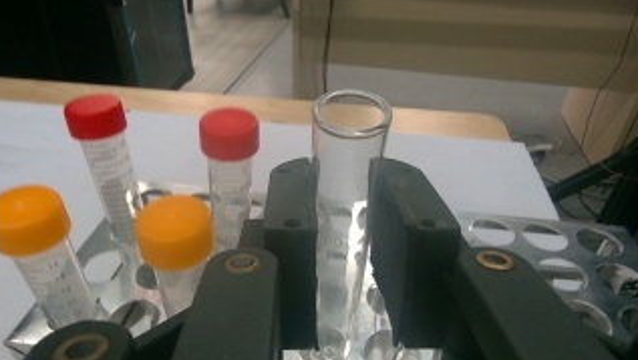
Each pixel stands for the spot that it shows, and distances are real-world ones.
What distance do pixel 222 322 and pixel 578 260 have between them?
178 mm

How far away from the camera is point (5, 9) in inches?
48.24

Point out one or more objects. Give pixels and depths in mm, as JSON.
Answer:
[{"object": "metal rack", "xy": [538, 252], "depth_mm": 190}]

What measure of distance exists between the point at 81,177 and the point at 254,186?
0.476ft

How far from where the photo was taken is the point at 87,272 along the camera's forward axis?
17.5 cm

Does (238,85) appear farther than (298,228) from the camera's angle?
Yes

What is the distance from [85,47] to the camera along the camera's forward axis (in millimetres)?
1420

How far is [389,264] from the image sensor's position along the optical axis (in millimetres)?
89

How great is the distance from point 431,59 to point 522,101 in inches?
37.00

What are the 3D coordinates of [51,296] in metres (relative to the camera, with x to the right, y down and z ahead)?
(-0.087, 0.038, 0.139)

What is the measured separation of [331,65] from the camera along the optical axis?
1575mm

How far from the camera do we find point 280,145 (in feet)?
1.332

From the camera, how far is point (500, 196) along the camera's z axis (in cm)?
34.8

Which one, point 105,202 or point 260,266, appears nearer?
point 260,266

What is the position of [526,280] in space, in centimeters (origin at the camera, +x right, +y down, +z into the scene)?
(3.2, 1.6, 6.8)

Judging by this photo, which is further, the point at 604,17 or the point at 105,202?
the point at 604,17

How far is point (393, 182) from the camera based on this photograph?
0.093 meters

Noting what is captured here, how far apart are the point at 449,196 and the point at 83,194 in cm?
28.8
